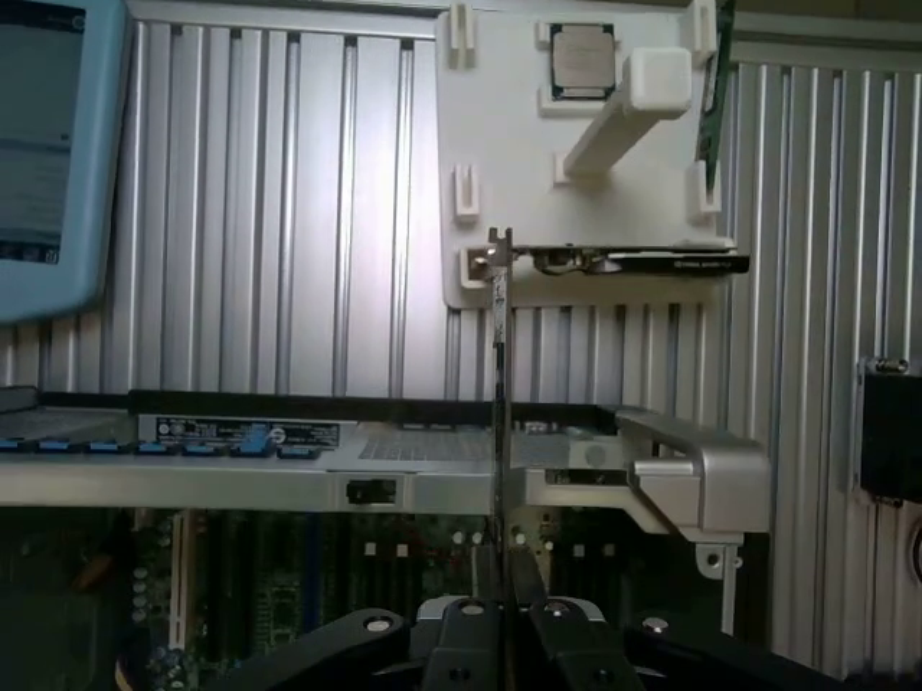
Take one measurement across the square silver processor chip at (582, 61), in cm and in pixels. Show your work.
True size ≈ 4.3 cm
Endpoints: (552, 62), (614, 60)
Size in pixels = √((614 − 552)² + (62 − 60)²) = 62 px
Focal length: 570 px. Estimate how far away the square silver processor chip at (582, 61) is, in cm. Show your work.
Depth = focal length × true size ÷ size in pixels = 570 × 4.3 ÷ 62 = 39.5 cm
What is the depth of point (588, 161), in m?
0.359
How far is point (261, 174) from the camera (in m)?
0.391
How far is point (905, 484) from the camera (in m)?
0.375
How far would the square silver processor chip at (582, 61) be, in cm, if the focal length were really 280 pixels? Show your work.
Depth = focal length × true size ÷ size in pixels = 280 × 4.3 ÷ 62 = 19.4 cm
